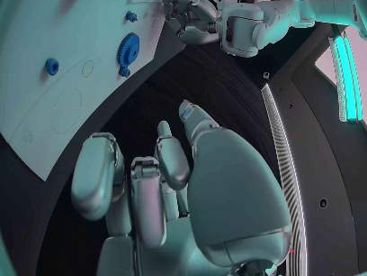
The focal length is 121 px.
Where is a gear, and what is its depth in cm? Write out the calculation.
Pixel: (129, 46)
Endpoints: (126, 66), (129, 33)
Span in pixels = √((129 − 126)² + (66 − 33)²) = 33 px
Real span ≈ 5.3 cm
Depth = focal length × real span ÷ span in pixels = 121 × 5.3 ÷ 33 = 19.4 cm
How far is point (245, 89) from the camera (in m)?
1.99
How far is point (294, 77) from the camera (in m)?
1.86
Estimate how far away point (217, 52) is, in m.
2.09
